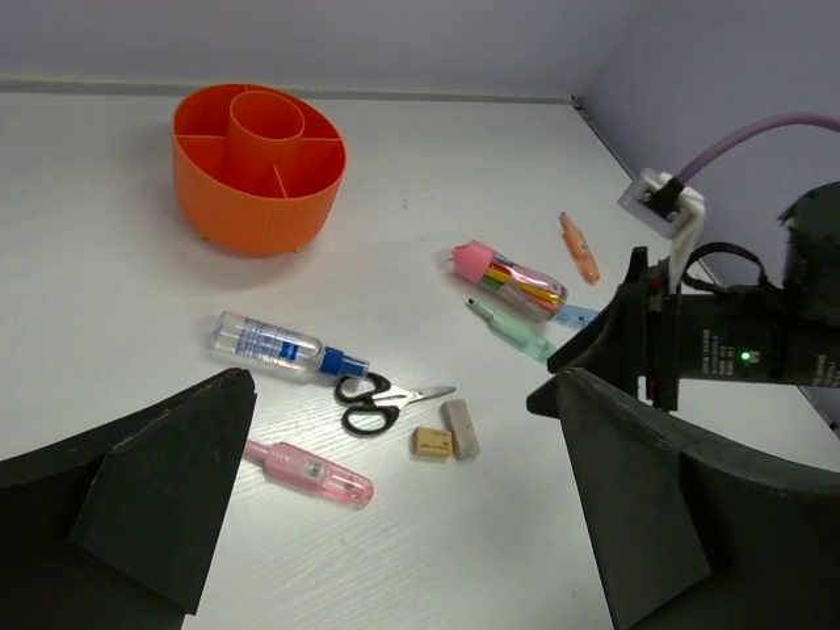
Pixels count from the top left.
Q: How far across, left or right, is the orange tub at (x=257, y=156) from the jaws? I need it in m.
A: Left 0.130 m
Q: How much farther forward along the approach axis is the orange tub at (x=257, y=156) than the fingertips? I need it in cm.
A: Around 29.0 cm
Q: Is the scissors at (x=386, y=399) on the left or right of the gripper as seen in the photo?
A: Left
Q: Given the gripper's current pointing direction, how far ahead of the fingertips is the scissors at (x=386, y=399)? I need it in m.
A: Around 0.153 m
